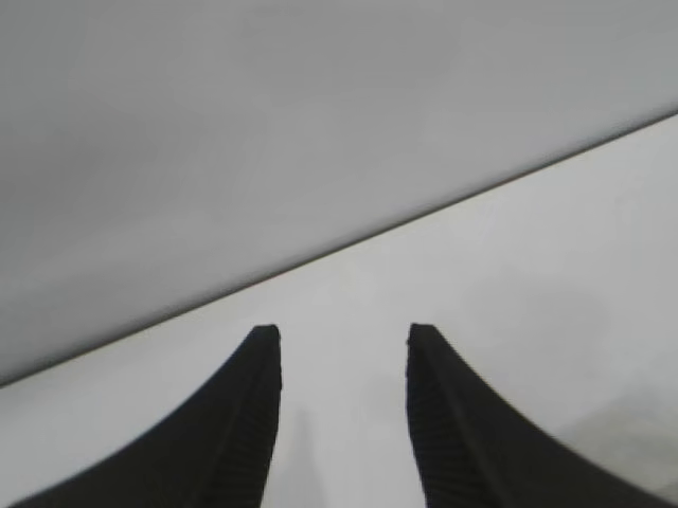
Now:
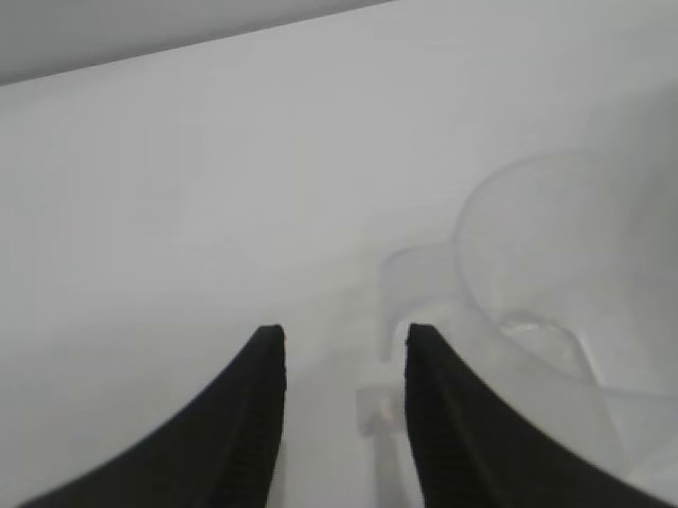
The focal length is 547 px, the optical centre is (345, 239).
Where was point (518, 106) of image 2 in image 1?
[401, 473]
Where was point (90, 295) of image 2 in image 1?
out of view
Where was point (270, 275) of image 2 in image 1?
out of view
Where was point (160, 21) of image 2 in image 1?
[17, 352]
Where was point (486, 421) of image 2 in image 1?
on the gripper
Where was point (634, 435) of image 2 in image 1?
out of view
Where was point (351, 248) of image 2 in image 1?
out of view
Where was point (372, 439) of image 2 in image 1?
out of view
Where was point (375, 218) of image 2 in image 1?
out of view
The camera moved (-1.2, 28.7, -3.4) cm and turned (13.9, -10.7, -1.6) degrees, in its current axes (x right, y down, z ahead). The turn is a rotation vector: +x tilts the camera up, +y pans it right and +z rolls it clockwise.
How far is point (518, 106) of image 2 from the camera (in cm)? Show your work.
Match in image 1: (401, 473)
Lens distortion: small
Corrected for the turn = (401, 473) rotated by (-13.9, 10.7, 1.6) degrees = (515, 670)
Parallax in y = 670 − 106 = 564 px
Pixels from centre = 670 − 239 = 431 px
Depth = (focal length × move down − pixels from centre × move ahead) / parallax = (547 × 28.7 − 431 × (-3.4)) / 564 = (15698.9 − (-1465.4)) / 564 = 17164.3 / 564 = 30.4 cm
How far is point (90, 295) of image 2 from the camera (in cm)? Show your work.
Match in image 1: out of view, so can't triangulate
Depth ≈ 23.2 cm
